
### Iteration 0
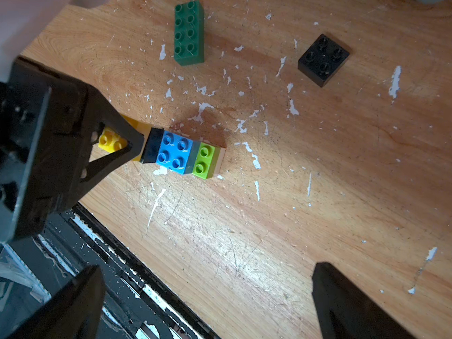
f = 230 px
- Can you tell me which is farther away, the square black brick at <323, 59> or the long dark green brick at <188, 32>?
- The long dark green brick

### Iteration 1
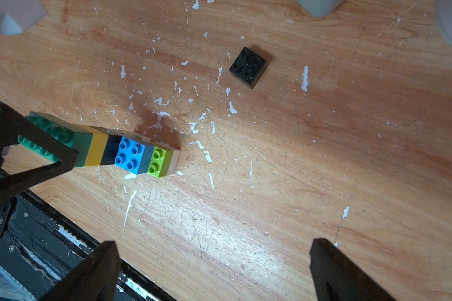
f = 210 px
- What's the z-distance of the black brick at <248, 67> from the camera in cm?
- Roughly 24.1 centimeters
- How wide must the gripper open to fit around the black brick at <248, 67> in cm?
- Roughly 3.5 centimeters
